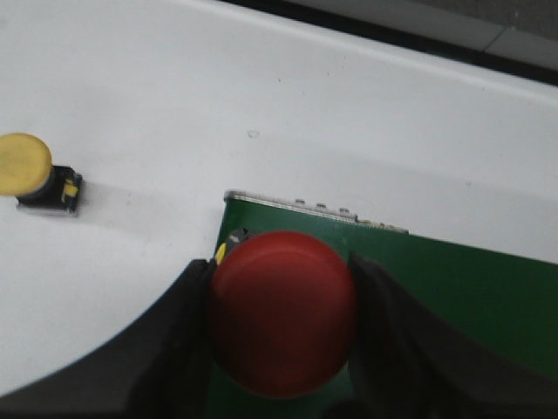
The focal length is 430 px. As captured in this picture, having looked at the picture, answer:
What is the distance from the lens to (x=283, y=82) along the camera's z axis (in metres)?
0.361

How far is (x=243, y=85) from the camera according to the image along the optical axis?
35.5 cm

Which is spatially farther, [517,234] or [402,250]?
[517,234]

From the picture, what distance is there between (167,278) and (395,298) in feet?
0.769

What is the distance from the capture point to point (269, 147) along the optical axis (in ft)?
1.119

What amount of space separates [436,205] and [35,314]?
301 millimetres

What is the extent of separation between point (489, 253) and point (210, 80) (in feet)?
0.796

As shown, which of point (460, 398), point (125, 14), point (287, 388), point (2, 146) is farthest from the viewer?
point (125, 14)

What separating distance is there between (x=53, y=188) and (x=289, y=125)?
0.580ft

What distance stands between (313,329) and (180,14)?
1.102 ft

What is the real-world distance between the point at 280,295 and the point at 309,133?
257 mm

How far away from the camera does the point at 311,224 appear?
0.253 metres

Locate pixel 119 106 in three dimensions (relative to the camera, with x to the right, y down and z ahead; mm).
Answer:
(-126, -65, 336)

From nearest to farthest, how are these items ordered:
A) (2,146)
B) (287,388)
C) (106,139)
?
(287,388)
(2,146)
(106,139)

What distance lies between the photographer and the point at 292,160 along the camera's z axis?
340 mm

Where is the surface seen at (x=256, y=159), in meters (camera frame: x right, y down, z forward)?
(-0.018, -0.024, 0.337)

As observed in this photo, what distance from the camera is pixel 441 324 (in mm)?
86

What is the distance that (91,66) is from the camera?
13.52 inches

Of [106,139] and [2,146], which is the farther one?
[106,139]

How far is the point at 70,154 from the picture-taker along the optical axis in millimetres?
320

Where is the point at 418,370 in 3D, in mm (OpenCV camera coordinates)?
(24, 31, 75)

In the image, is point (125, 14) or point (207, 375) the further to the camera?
point (125, 14)

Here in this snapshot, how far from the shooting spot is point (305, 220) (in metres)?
0.253
